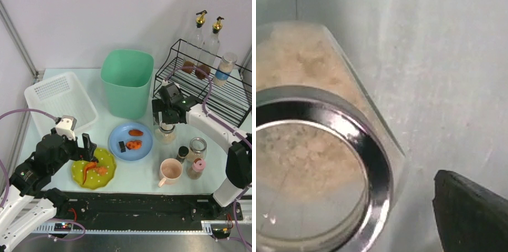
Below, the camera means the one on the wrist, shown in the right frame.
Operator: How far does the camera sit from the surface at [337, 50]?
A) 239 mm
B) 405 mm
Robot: A
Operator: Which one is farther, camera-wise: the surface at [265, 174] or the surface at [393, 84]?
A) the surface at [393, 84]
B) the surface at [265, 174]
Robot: A
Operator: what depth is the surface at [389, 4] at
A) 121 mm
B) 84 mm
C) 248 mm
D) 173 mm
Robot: C
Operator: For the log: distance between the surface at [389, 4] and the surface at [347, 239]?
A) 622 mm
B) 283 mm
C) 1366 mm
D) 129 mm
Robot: D
